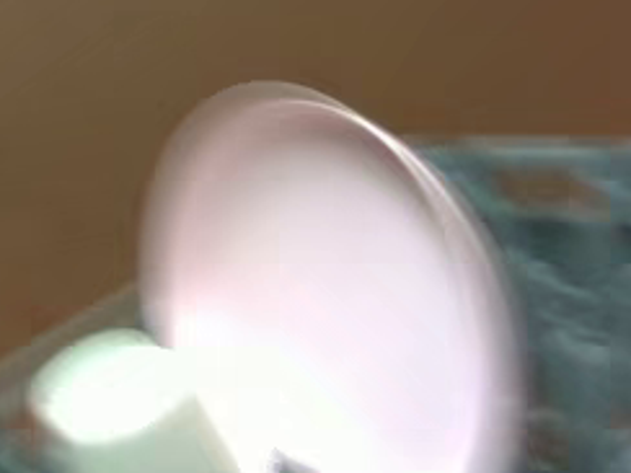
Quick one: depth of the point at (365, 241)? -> about 33.9 cm
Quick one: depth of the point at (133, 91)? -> about 57.9 cm
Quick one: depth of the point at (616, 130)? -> about 64.0 cm
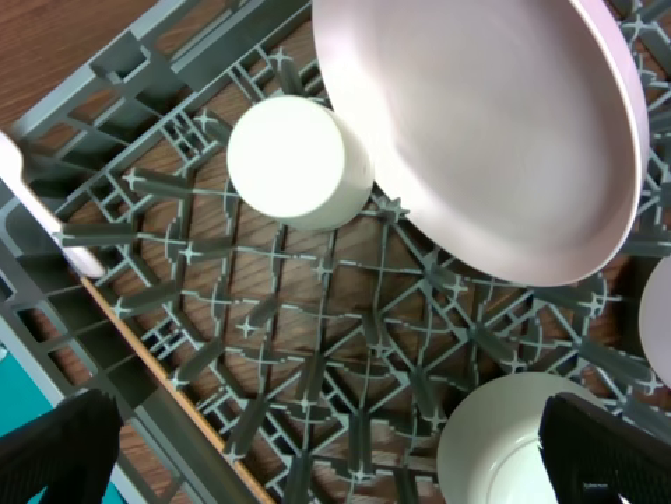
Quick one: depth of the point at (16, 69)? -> about 34.6 cm
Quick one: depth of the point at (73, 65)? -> about 34.4 cm
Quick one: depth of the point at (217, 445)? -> about 33.3 cm
